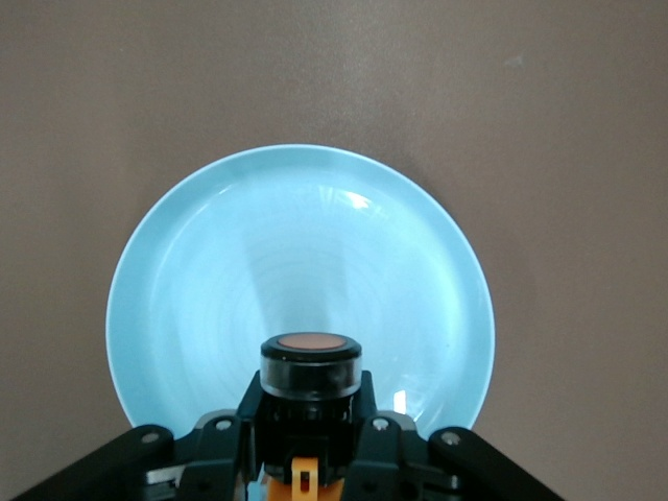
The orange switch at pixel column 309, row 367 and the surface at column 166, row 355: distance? Around 11.7 cm
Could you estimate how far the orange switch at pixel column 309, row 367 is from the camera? Around 12.4 cm
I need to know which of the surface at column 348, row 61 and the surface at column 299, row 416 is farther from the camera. The surface at column 348, row 61
